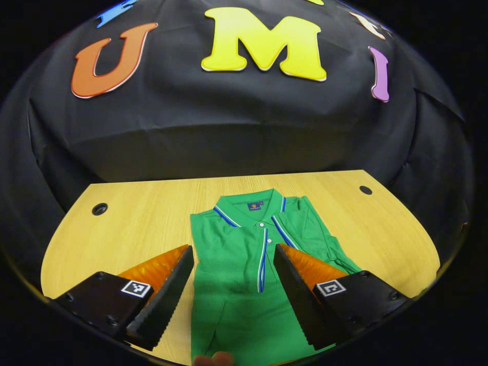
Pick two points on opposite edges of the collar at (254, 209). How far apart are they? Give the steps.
Actual size ≈ 14.4 cm
Endpoints: (220, 215), (284, 205)
Size in the image = √((284 − 220)² + (215 − 205)²) = 65 px
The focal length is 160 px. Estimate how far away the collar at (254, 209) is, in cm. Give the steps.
Depth = focal length × actual size ÷ size in the image = 160 × 14.4 ÷ 65 = 35.4 cm
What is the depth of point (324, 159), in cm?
49.4
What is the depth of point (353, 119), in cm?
39.6
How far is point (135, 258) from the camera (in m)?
0.22
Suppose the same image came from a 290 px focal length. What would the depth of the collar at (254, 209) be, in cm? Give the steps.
Depth = focal length × actual size ÷ size in the image = 290 × 14.4 ÷ 65 = 64.2 cm
